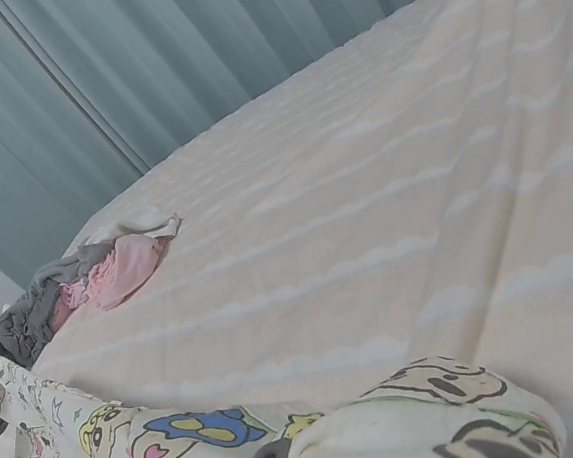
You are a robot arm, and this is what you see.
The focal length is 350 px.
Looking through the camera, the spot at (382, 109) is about 42.7 cm away.
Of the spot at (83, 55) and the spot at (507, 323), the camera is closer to the spot at (507, 323).
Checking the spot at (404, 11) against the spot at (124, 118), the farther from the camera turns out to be the spot at (124, 118).
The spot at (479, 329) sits 16.0 cm from the camera.
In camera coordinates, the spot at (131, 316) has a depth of 44.8 cm.
